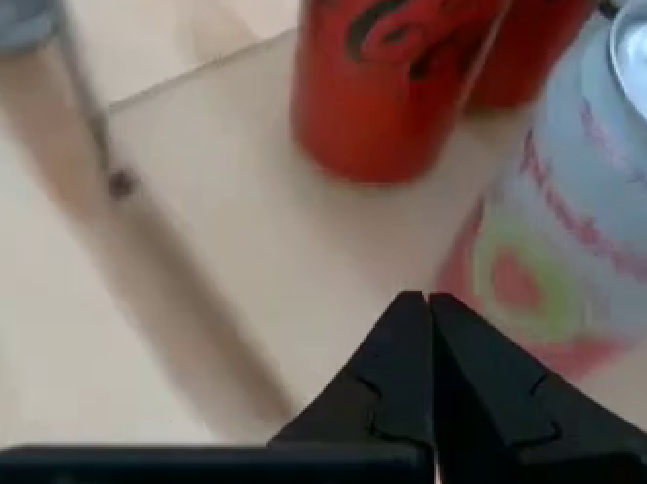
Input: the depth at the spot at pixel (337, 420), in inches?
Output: 2.5 in
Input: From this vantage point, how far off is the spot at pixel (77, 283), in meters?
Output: 0.262 m
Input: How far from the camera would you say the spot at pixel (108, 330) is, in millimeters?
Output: 255 mm
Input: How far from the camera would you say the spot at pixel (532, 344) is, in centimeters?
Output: 17.6 cm
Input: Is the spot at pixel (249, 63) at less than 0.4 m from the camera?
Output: Yes
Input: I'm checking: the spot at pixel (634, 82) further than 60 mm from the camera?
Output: Yes
